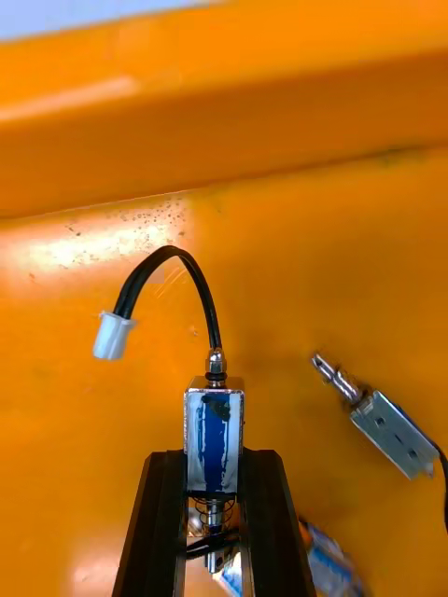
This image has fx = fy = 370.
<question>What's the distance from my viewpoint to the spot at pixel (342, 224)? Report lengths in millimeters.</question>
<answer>134 millimeters</answer>
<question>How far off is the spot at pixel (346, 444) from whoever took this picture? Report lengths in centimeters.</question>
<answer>14.0 centimeters</answer>
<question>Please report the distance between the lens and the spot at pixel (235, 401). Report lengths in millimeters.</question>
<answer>97 millimeters</answer>
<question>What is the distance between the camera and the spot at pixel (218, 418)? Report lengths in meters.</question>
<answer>0.097 meters</answer>
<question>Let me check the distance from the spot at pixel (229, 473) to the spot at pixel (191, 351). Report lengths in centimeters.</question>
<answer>5.0 centimeters</answer>
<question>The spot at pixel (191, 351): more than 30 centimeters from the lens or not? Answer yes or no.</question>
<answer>No</answer>
